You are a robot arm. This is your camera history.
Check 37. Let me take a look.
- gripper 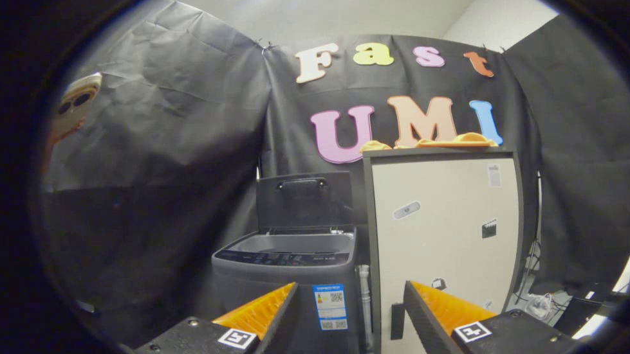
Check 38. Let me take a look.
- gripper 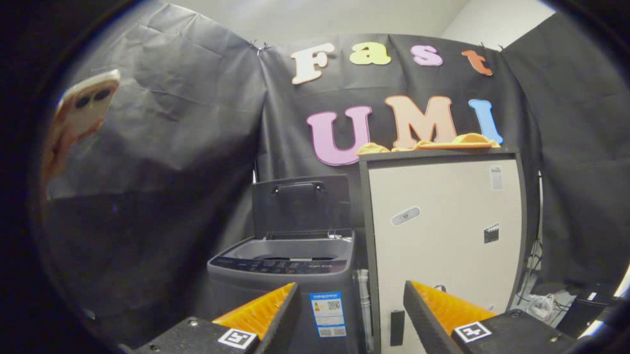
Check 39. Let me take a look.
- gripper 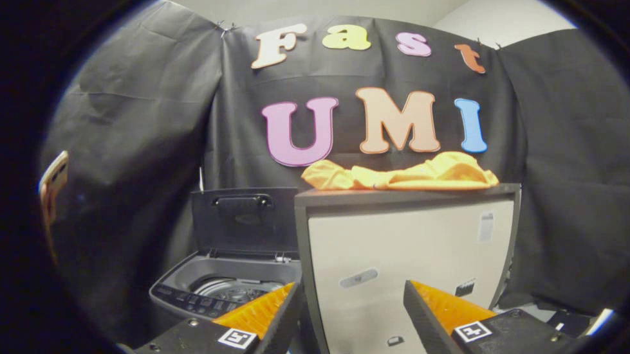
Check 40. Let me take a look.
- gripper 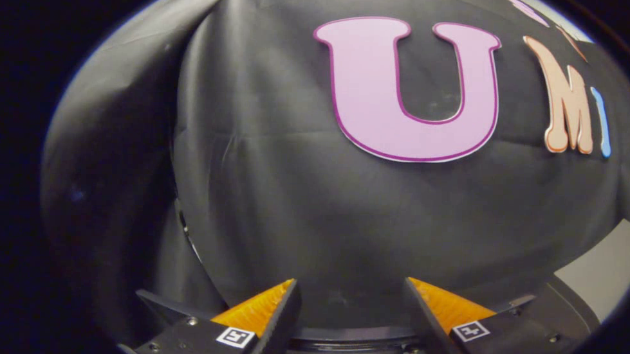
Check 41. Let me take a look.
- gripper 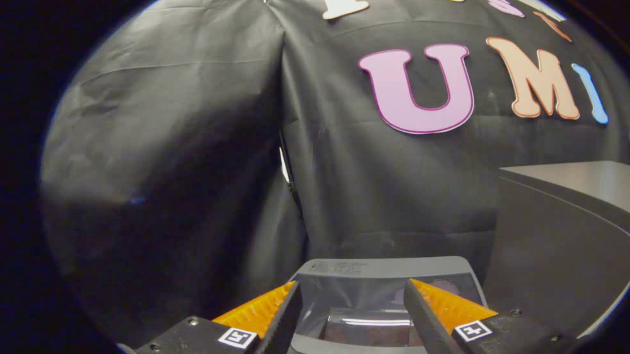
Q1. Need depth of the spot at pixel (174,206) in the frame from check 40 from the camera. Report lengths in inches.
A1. 11.7 in

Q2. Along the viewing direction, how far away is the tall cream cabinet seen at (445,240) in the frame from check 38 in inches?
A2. 12.5 in

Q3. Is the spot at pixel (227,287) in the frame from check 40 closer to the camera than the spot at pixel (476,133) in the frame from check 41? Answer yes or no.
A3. no

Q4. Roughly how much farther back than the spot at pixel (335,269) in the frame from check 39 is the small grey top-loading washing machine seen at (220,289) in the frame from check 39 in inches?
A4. 11.3 in

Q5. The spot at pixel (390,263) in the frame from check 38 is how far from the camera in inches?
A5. 13.3 in

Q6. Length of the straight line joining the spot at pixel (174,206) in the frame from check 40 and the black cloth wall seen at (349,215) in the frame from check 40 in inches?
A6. 11.7 in

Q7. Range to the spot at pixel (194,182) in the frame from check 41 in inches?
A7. 12.9 in

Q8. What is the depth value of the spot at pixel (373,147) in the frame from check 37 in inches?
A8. 19.4 in

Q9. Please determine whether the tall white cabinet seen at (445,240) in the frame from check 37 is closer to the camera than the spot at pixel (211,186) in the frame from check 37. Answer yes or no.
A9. yes

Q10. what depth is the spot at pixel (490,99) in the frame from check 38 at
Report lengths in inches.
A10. 29.9 in

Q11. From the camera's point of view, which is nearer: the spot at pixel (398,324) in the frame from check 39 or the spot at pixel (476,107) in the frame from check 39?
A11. the spot at pixel (398,324) in the frame from check 39

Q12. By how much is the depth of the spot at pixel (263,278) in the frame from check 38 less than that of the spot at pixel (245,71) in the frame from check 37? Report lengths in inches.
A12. 19.6 in

